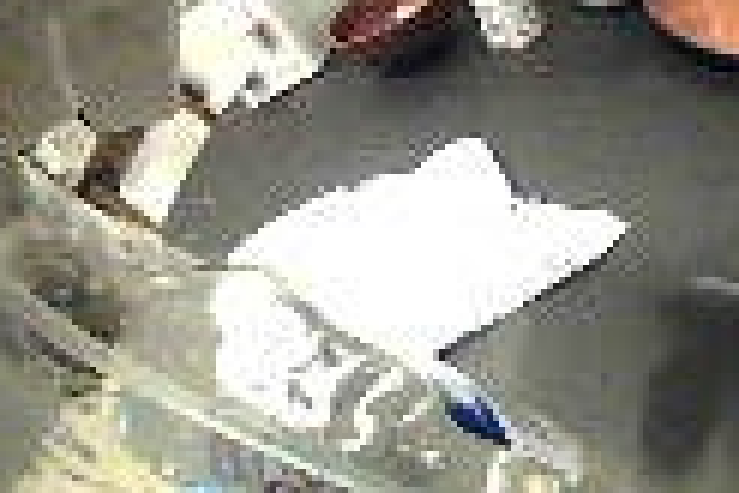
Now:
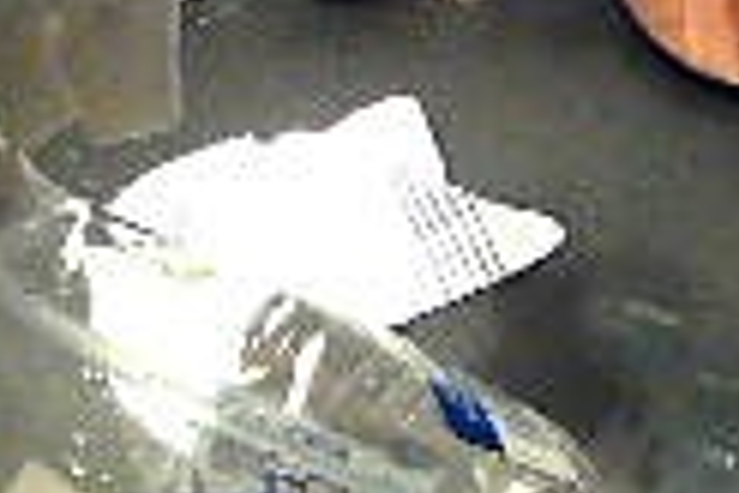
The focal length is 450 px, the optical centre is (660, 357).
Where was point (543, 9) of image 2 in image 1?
[584, 43]
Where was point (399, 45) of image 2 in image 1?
[463, 100]
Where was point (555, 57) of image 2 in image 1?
[600, 79]
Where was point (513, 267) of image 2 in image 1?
[579, 262]
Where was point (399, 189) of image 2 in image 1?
[471, 211]
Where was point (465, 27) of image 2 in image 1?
[520, 73]
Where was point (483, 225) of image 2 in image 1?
[547, 229]
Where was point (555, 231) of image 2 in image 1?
[616, 225]
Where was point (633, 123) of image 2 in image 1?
[681, 119]
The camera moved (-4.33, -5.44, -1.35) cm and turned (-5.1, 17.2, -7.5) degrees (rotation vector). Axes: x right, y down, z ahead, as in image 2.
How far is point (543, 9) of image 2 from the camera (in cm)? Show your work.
Match in image 1: (584, 43)
Lens distortion: too large to triangulate
Depth ≈ 41.2 cm
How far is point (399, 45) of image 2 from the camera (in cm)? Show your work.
Match in image 1: (463, 100)
Lens distortion: too large to triangulate
Depth ≈ 36.0 cm
